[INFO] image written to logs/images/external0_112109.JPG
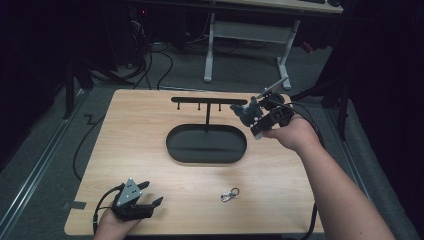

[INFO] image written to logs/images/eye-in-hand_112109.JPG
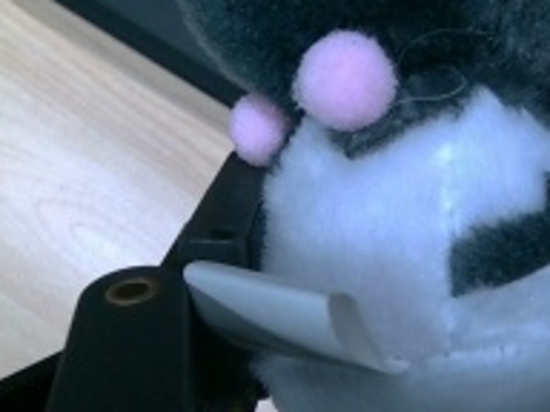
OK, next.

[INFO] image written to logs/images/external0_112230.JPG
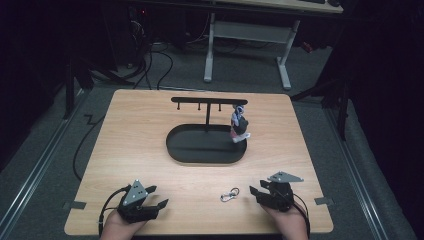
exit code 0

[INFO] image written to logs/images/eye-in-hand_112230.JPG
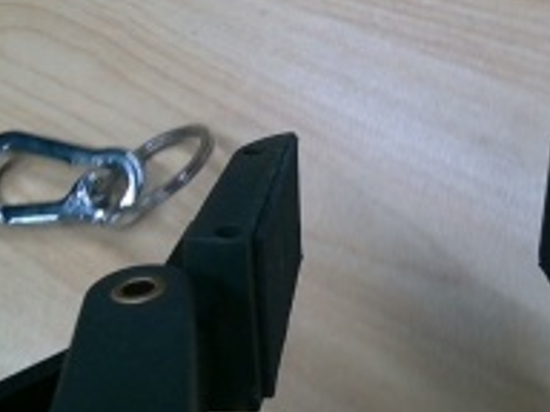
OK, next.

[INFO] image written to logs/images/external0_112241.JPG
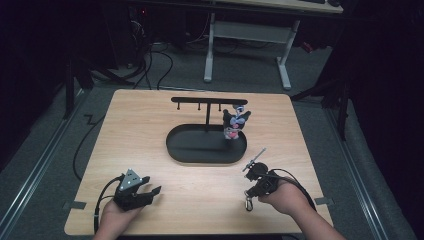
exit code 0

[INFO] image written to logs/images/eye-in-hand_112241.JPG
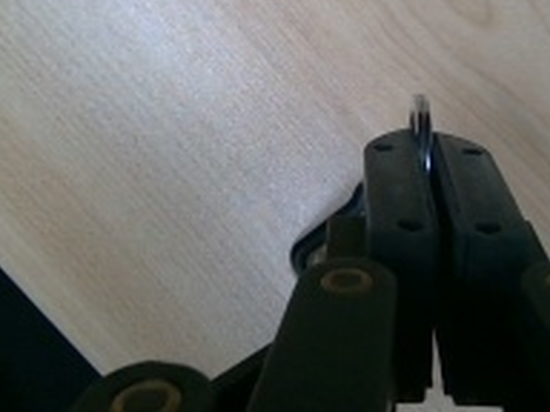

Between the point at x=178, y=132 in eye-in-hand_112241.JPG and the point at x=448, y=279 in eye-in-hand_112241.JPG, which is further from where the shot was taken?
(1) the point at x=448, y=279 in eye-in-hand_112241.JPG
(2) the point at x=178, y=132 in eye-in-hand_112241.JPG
2
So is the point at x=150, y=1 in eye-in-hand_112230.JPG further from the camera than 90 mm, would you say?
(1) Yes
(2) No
1
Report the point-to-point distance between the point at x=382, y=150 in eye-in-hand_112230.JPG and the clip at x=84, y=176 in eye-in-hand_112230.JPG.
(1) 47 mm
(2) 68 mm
2
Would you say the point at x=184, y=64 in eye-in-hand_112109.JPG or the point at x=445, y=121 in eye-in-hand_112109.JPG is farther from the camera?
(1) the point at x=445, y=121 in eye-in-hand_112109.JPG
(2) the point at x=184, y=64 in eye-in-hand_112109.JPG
2
